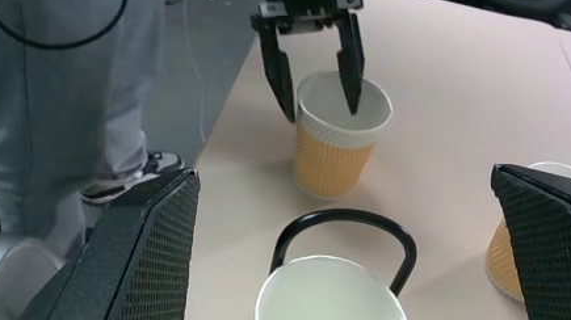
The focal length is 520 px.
how wide would u say the tan-yellow ribbed paper cup at pixel (336, 139) is
Measure in metres. -> 0.059 meters
distance camera the tan-yellow ribbed paper cup at pixel (336, 139)
Measure in metres. -> 0.367 meters
